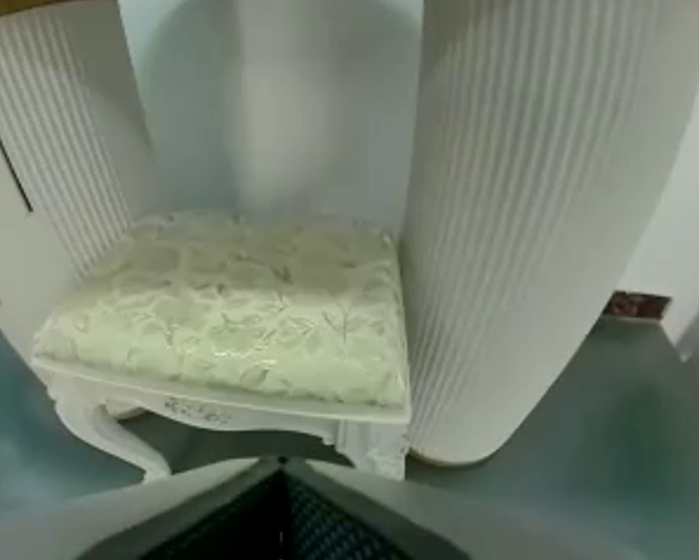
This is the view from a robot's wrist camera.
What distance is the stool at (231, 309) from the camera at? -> 28.3 centimeters
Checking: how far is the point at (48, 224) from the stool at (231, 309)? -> 28.4 centimeters
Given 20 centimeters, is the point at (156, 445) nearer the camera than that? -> No
